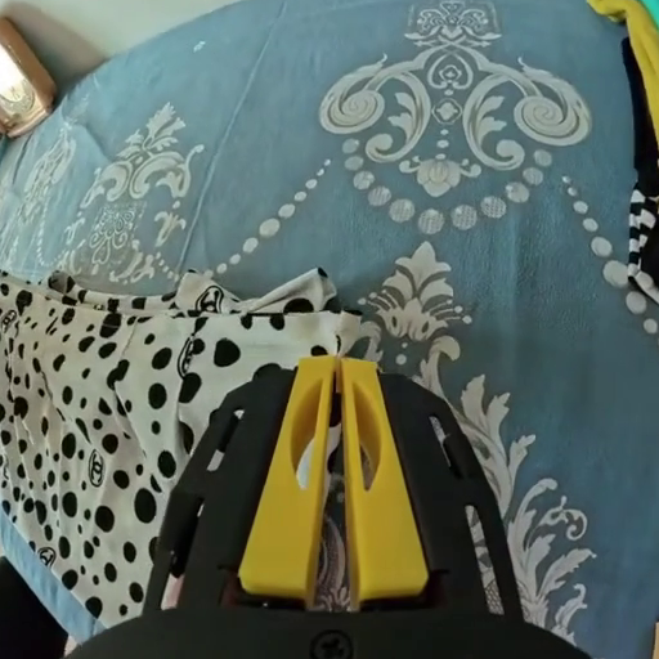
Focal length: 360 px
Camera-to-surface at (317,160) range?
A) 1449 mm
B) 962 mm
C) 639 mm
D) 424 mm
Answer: D)
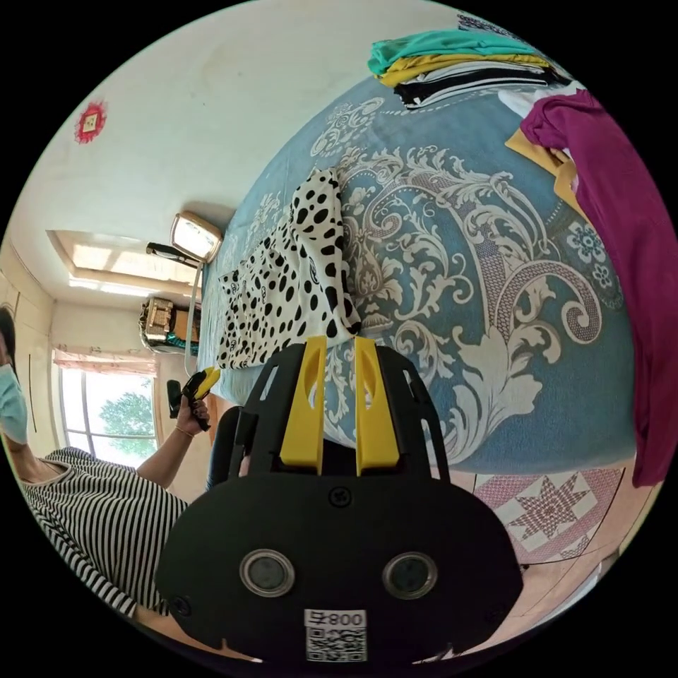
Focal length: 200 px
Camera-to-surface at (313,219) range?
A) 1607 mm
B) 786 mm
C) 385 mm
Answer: C)
